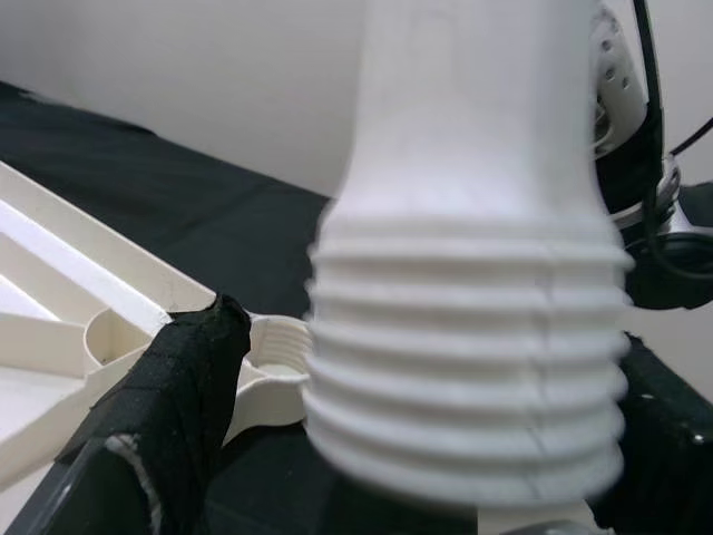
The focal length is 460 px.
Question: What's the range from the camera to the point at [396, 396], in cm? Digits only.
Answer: 6.4

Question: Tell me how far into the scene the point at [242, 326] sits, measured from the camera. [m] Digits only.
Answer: 0.097

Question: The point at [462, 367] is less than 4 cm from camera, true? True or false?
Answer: False

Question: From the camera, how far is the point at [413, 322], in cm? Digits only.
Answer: 6.4

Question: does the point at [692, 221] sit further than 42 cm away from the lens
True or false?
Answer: False

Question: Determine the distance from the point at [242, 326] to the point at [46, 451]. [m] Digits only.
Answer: 0.132

